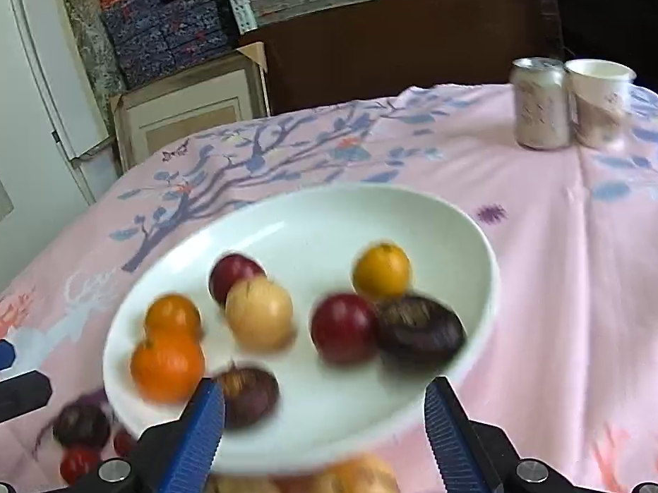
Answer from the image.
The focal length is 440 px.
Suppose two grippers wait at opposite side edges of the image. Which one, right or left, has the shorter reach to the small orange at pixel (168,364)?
left
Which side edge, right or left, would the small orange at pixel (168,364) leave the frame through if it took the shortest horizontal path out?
left
